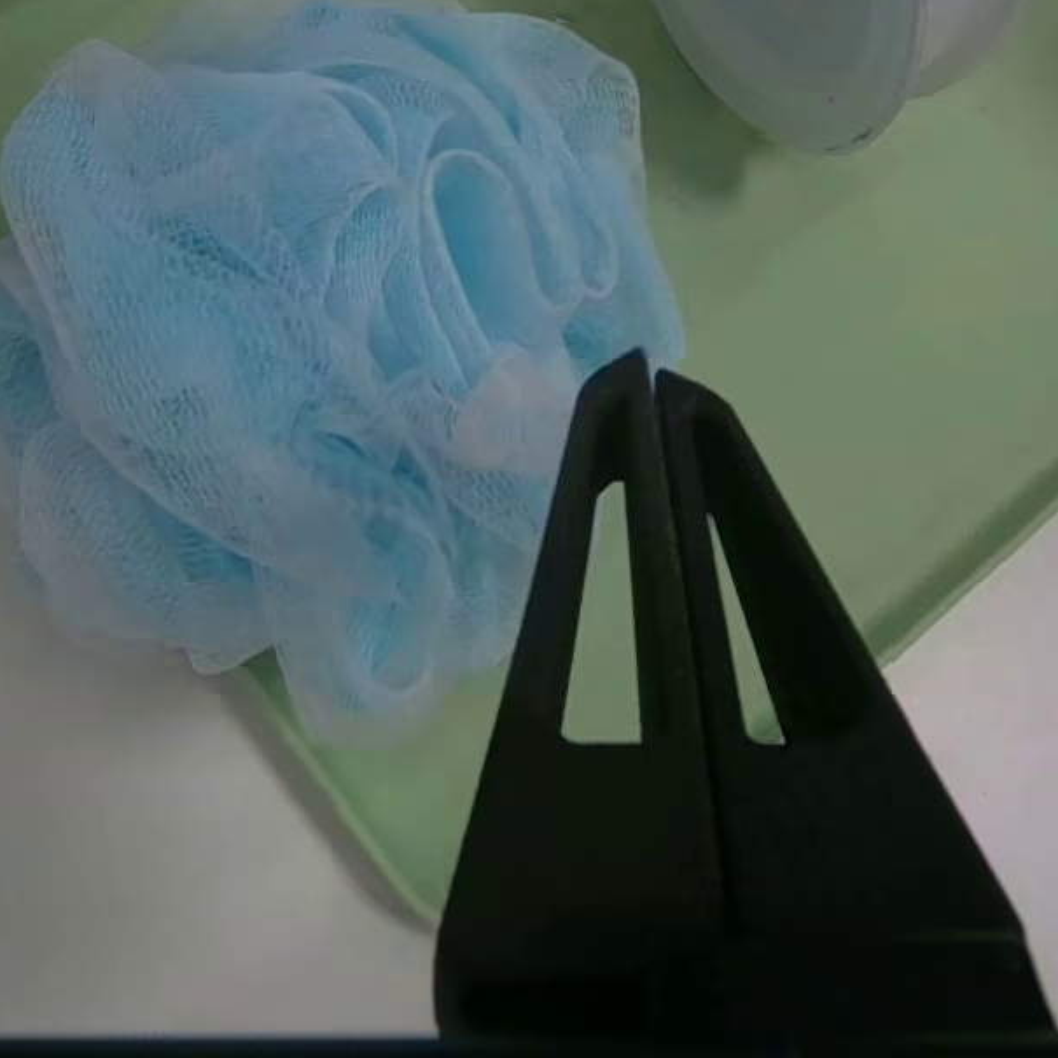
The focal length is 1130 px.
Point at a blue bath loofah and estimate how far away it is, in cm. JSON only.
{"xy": [319, 277], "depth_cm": 16.5}
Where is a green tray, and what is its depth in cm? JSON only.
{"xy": [964, 291], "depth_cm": 31.0}
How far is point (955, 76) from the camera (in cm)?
26.1
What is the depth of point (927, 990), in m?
0.061
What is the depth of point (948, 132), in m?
0.321
